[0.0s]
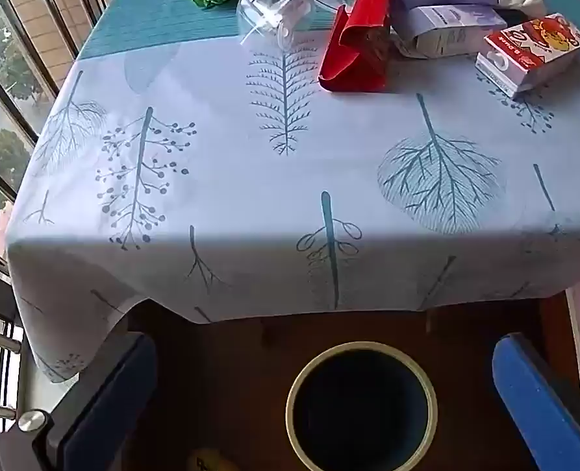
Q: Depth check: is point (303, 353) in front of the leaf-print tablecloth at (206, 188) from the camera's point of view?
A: No.
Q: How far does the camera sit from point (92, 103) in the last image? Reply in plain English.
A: Point (92, 103) in the last image lies at roughly 322mm from the camera.
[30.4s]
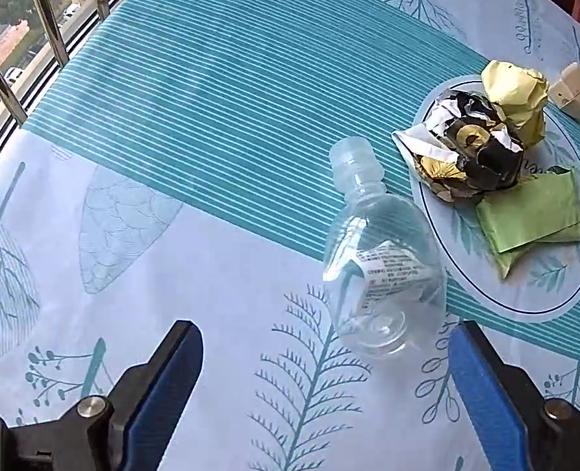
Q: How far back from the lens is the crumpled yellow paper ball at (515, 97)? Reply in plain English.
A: By my estimate, the crumpled yellow paper ball at (515, 97) is 207mm from the camera.
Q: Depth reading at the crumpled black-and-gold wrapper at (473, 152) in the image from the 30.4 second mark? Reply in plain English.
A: The z-distance from the camera to the crumpled black-and-gold wrapper at (473, 152) in the image from the 30.4 second mark is 205mm.
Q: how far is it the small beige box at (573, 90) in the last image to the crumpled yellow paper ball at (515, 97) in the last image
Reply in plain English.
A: As the crow flies, the small beige box at (573, 90) in the last image to the crumpled yellow paper ball at (515, 97) in the last image is 148mm.
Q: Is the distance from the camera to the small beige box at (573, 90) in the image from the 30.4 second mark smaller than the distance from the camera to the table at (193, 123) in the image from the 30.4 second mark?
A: No.
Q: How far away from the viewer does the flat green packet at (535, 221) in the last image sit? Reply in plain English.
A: Looking through the camera, the flat green packet at (535, 221) in the last image is about 236mm away.
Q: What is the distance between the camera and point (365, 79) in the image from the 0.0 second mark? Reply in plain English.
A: The distance between the camera and point (365, 79) in the image from the 0.0 second mark comes out to 298mm.
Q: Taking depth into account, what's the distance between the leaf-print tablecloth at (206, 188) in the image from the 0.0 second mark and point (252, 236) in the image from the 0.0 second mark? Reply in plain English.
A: The leaf-print tablecloth at (206, 188) in the image from the 0.0 second mark and point (252, 236) in the image from the 0.0 second mark are 51mm apart.
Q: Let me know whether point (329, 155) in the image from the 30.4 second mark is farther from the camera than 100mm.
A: Yes.
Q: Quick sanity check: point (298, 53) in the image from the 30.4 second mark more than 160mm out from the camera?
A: Yes.
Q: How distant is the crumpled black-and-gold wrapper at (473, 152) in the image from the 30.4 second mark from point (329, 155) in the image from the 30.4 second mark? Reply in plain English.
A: Between point (329, 155) in the image from the 30.4 second mark and the crumpled black-and-gold wrapper at (473, 152) in the image from the 30.4 second mark, the distance is 85mm.
